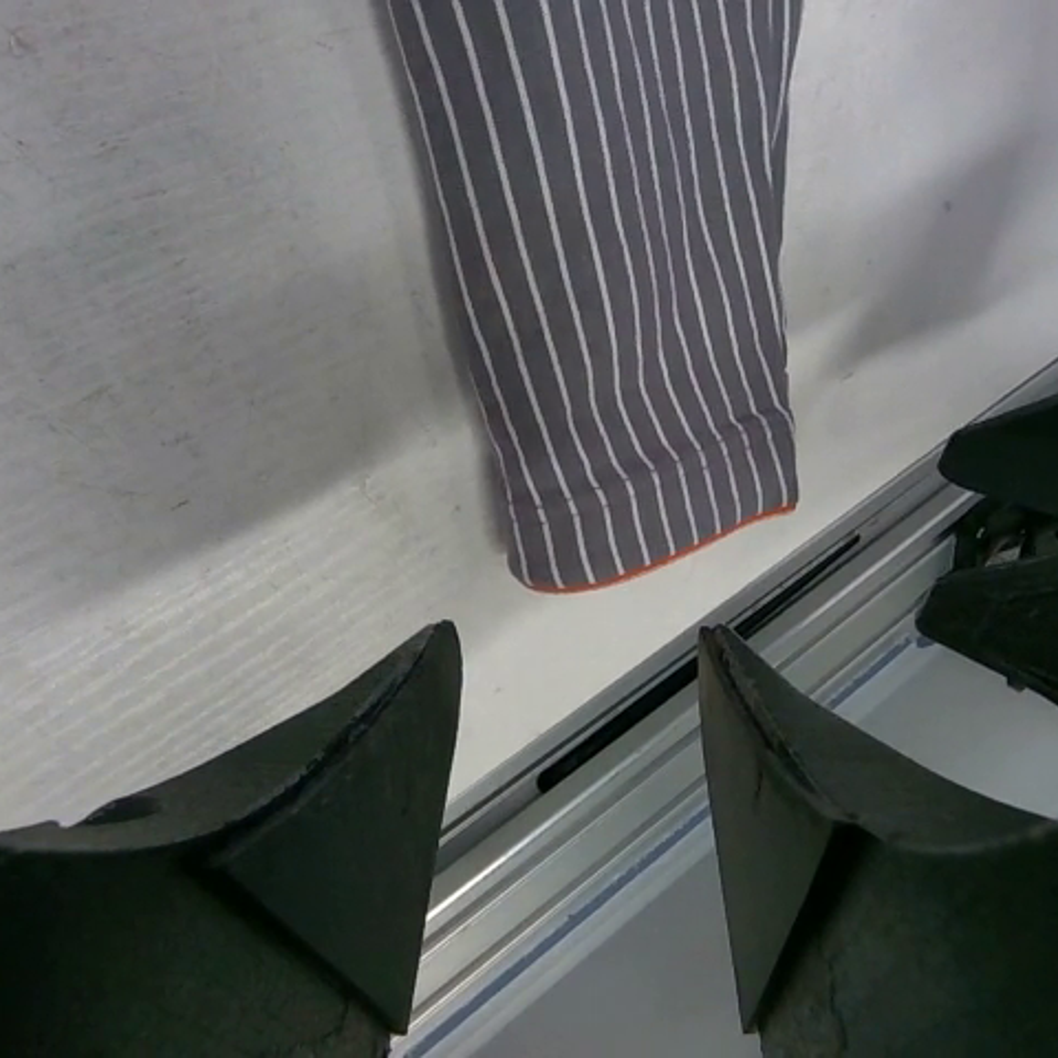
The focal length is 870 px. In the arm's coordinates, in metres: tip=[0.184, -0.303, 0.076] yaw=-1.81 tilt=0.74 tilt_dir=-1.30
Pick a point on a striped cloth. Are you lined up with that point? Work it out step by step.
Striped cloth: at (607, 133)
Where the gripper would land if it went straight down: (417, 499)
Error right in the image ~ 0.044 m
Error up in the image ~ 0.072 m
Image right, in the arm's axes = (cos(yaw), sin(yaw)) = (cos(-1.81), sin(-1.81)) = (-0.237, -0.972)
Image up, in the arm's axes = (-sin(yaw), cos(yaw)) = (0.972, -0.237)
Move = error right * image right + error up * image up = 0.044 * (-0.237, -0.972) + 0.072 * (0.972, -0.237) = (0.060, -0.060) m
New position = tip + move = (0.184, -0.303) + (0.060, -0.060) = (0.244, -0.363) m
Length of the move = sqrt(0.060**2 + (-0.060)**2) = 0.085 m
Lined up (within 0.02 m)? 0.085 >= 0.02, so no
